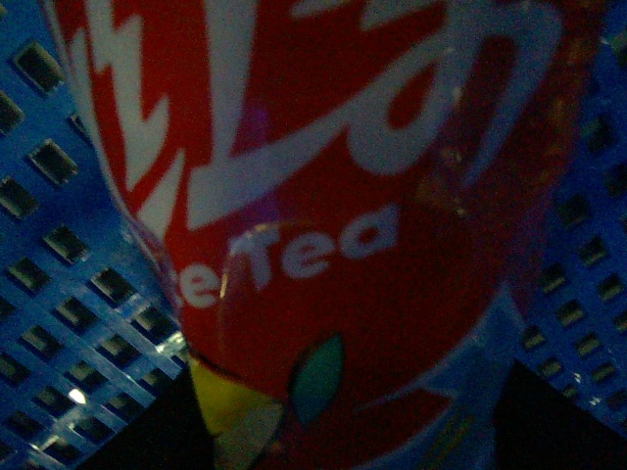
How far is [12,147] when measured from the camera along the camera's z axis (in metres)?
0.087

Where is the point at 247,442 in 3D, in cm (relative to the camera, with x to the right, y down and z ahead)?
(-1.1, 3.5, 6.7)

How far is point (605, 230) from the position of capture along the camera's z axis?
0.106 meters

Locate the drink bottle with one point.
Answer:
(324, 195)

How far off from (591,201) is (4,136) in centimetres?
14.3

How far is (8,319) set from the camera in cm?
10.3

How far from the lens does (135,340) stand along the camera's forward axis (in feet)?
0.356

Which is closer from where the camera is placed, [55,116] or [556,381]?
[55,116]

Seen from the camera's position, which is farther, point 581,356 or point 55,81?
point 581,356

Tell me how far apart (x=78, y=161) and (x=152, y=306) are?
4.1 cm

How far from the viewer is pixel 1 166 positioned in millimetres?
88

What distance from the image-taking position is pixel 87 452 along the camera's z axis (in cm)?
12.0

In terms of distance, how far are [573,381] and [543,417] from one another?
2.96 inches

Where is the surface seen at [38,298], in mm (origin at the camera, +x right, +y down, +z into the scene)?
(-72, 15, 102)

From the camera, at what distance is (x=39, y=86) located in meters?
0.083

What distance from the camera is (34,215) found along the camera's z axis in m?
0.093

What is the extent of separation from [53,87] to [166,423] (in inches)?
2.88
